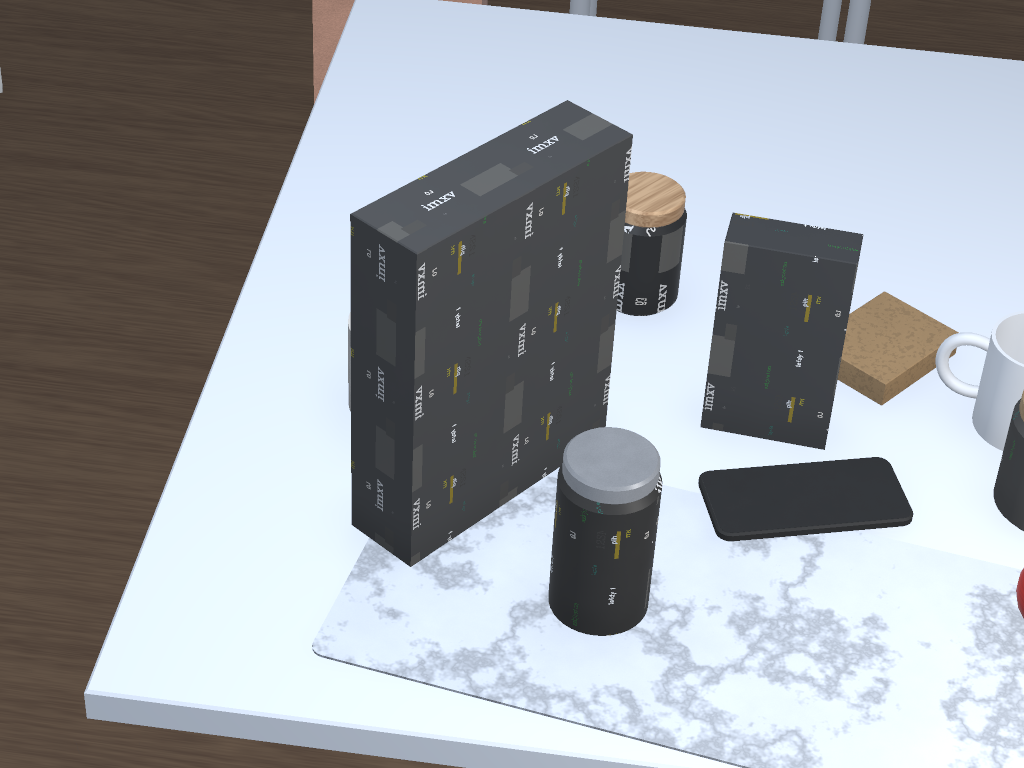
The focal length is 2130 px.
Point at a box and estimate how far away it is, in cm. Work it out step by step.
Location: (483, 325)
Opposite edges: (457, 535), (495, 138)
Apparent size = sqrt((495 - 457)^2 + (535 - 138)^2) = 399 px
Physical size: about 28.8 cm
Distance from the camera = focal length * physical size / apparent size = 2130 * 28.8 / 399 = 153.7 cm
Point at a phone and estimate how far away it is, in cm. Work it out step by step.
Location: (804, 499)
Opposite edges: (706, 507), (902, 490)
Apparent size = sqrt((902 - 706)^2 + (507 - 490)^2) = 197 px
Physical size: about 14.8 cm
Distance from the camera = focal length * physical size / apparent size = 2130 * 14.8 / 197 = 160.0 cm
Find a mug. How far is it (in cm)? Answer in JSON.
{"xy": [994, 378], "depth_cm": 160.2}
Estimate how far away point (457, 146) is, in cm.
192.4
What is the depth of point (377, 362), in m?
1.409
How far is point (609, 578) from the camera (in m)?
1.409
